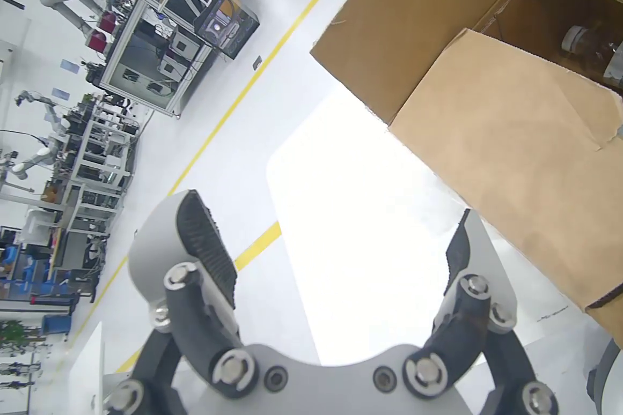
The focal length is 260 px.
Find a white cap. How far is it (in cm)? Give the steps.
Pixel: (576, 31)
Edges: (565, 50), (580, 25)
Span in pixels = √((580 - 565)² + (50 - 25)²) = 29 px
Actual span ≈ 3.3 cm
Distance = focal length · actual span / span in pixels = 260 · 3.3 / 29 = 29.6 cm
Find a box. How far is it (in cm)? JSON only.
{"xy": [501, 116], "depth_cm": 21.7}
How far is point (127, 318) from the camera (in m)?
2.680
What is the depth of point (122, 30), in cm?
240.2
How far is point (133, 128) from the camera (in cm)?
438.9
